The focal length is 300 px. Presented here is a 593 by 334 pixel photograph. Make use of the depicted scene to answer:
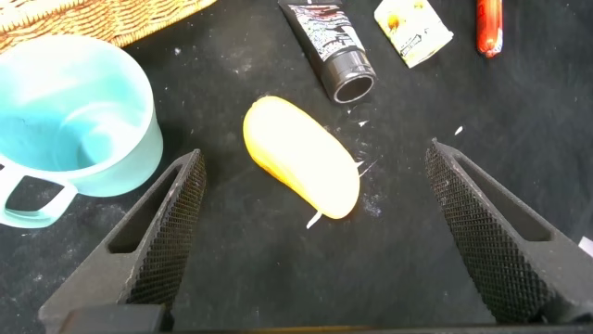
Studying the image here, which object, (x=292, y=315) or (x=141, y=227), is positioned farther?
(x=292, y=315)

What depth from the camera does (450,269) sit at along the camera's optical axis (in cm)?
30.0

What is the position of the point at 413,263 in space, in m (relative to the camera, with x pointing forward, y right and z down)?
(0.288, 0.119, 0.095)

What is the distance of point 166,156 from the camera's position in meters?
0.251

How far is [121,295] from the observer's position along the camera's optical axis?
0.065 m

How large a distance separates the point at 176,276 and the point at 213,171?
6.77 inches

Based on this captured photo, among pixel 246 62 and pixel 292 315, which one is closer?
pixel 292 315

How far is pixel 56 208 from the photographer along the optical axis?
193 mm

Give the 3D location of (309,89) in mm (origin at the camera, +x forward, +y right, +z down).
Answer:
(307, 19, -78)

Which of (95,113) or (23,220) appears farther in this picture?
(95,113)

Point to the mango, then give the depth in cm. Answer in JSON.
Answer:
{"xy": [301, 167], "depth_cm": 23.6}

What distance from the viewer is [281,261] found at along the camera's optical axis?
0.830ft

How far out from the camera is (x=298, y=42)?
318 millimetres

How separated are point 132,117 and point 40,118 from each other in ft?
0.200

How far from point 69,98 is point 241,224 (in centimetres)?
15.2

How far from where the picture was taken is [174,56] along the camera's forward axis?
0.275 metres

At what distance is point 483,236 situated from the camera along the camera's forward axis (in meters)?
0.085
